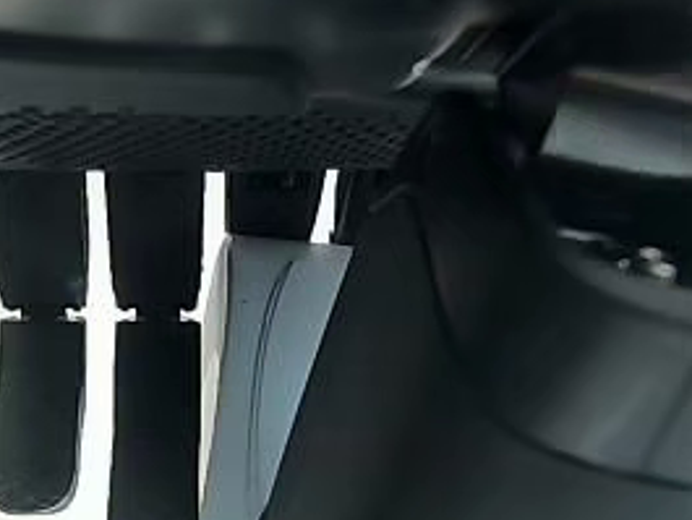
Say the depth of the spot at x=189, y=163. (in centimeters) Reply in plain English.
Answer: The depth of the spot at x=189, y=163 is 10.7 centimeters.
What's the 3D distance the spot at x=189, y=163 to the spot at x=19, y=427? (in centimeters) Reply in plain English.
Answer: The straight-line distance between the spot at x=189, y=163 and the spot at x=19, y=427 is 6.3 centimeters.
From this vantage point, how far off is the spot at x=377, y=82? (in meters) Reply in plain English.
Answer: Relative to the camera, the spot at x=377, y=82 sits at a depth of 0.064 meters.
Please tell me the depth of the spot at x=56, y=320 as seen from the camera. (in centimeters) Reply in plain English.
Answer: The camera is separated from the spot at x=56, y=320 by 14.5 centimeters.
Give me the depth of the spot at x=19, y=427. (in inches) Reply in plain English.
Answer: From the viewpoint of this photo, the spot at x=19, y=427 is 5.3 inches away.
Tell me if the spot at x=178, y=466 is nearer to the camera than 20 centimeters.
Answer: Yep
